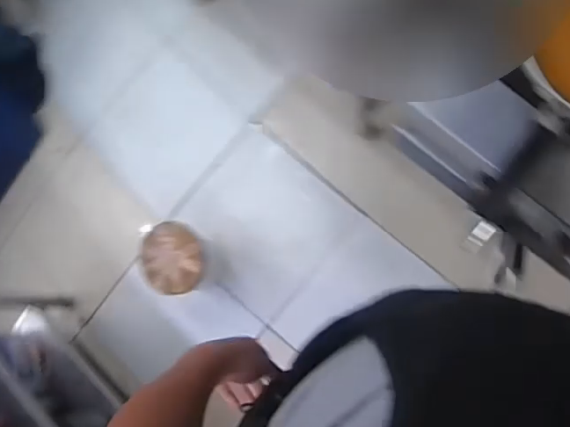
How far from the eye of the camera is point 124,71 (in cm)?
166.7

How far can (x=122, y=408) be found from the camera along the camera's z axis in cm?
48.2

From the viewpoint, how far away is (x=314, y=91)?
1.473 metres

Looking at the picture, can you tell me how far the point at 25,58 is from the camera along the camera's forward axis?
66.92 inches

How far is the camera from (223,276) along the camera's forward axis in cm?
145.4

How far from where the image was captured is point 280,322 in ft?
4.624

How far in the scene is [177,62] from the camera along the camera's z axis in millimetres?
1640
